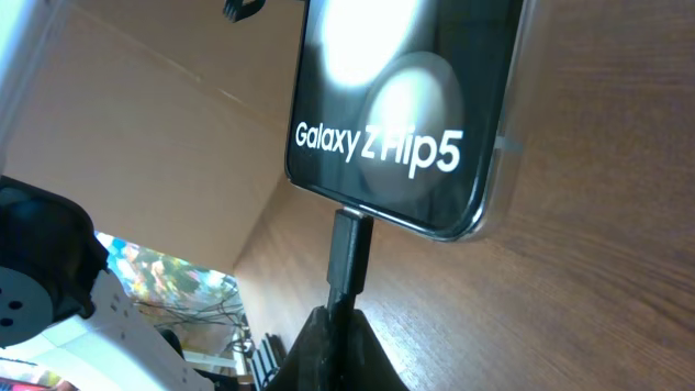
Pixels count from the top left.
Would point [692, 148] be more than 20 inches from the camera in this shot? no
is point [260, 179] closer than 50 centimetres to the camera no
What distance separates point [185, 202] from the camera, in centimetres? approx. 83.2 centimetres
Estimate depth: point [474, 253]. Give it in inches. approx. 14.5 inches
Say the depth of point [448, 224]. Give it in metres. approx. 0.062 metres
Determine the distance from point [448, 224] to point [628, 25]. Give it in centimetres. approx. 41.0 centimetres
